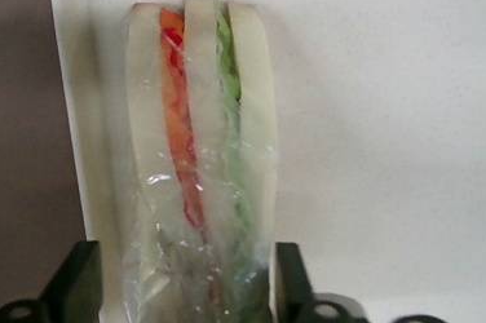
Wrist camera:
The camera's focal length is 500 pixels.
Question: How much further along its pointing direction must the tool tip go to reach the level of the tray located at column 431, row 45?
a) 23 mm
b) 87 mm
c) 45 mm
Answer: c) 45 mm

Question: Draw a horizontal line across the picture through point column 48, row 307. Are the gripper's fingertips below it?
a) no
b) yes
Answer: a) no

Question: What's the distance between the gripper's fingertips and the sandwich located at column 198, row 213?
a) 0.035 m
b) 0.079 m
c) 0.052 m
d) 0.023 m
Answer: d) 0.023 m

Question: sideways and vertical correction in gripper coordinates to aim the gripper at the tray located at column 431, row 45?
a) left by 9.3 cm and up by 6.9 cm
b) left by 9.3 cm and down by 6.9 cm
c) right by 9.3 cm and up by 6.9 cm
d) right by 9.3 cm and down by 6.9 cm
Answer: c) right by 9.3 cm and up by 6.9 cm

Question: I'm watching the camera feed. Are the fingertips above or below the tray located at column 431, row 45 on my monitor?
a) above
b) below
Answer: b) below

